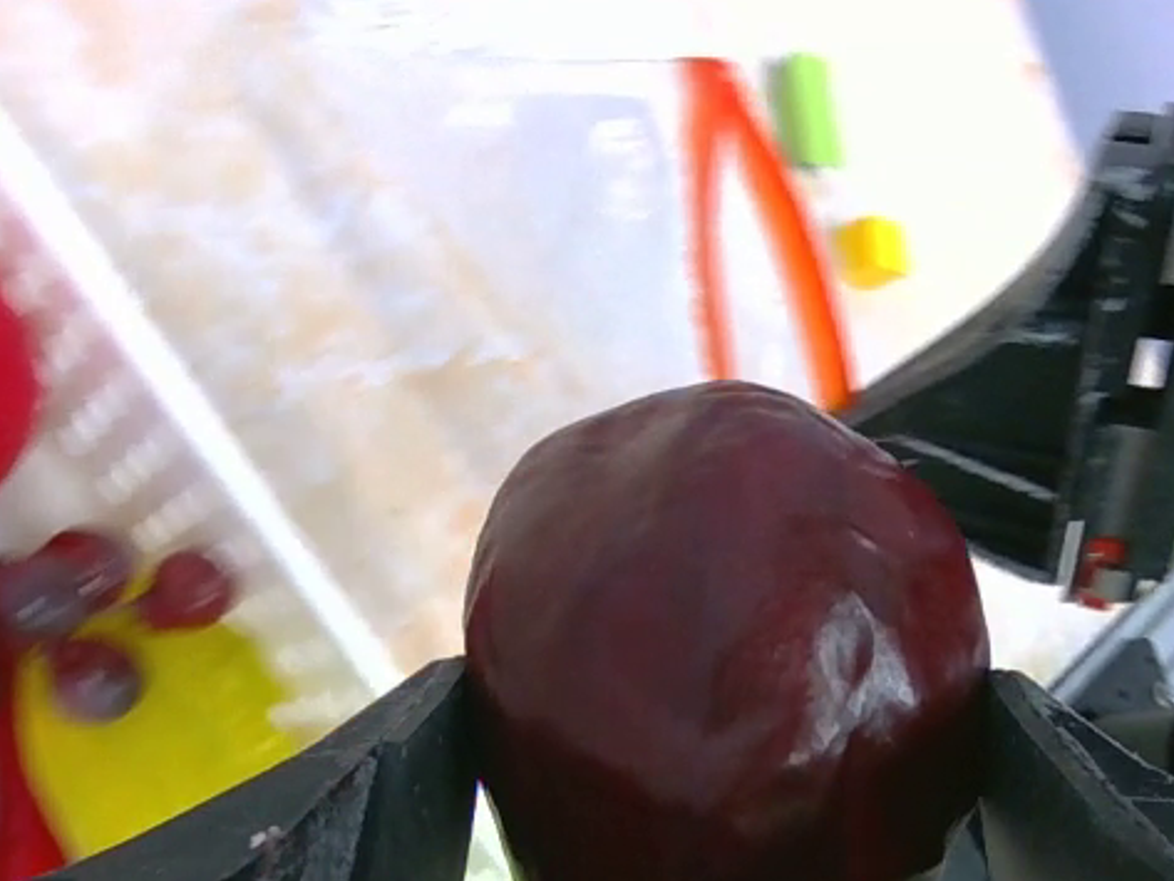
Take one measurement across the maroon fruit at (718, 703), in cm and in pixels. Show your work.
Actual span ≈ 6.2 cm
Opposite edges: (479, 733), (984, 670)
Span in the image = √((984 − 479)² + (733 − 670)²) = 509 px
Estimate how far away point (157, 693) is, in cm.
25.2
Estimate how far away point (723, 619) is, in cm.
11.9
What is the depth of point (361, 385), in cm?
35.0
